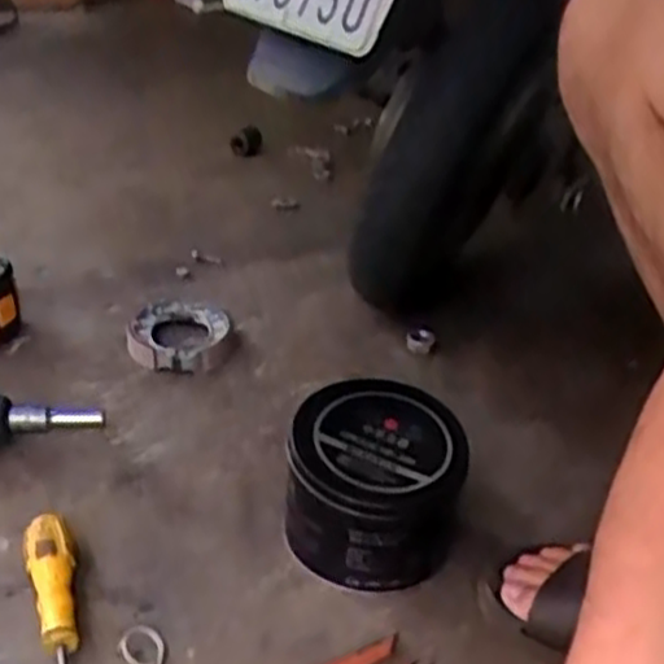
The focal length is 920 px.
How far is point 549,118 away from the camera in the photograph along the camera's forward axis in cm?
97.5

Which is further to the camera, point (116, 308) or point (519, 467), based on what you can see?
point (116, 308)

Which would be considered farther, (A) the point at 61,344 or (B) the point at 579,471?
(A) the point at 61,344

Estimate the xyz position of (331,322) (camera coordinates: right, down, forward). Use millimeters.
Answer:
(-1, -11, 1034)

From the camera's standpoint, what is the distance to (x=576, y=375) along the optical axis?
0.929 meters

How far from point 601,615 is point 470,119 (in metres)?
0.495

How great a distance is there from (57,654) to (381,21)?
1.799 ft

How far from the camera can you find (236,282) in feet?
3.644

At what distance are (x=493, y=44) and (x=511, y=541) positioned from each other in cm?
40.3

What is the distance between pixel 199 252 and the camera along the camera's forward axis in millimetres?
1162

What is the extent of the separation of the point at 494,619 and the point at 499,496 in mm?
159

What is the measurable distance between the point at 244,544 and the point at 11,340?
1.325 feet

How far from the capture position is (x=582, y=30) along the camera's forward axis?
0.552m

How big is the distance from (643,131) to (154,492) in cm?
46.8

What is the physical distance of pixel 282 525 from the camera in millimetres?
727

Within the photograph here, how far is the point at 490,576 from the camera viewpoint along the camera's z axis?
673 millimetres

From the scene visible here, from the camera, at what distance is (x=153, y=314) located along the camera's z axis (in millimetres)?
981

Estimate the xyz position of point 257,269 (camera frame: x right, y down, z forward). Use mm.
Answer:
(-93, -78, 1147)

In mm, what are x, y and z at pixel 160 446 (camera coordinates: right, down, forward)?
(-154, 103, 817)

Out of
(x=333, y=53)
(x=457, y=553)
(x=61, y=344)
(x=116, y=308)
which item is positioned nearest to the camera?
(x=457, y=553)

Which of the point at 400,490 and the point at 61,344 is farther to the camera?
the point at 61,344

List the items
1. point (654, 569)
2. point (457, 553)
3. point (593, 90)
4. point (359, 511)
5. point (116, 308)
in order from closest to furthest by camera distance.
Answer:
point (654, 569), point (593, 90), point (359, 511), point (457, 553), point (116, 308)

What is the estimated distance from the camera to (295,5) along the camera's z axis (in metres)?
0.830
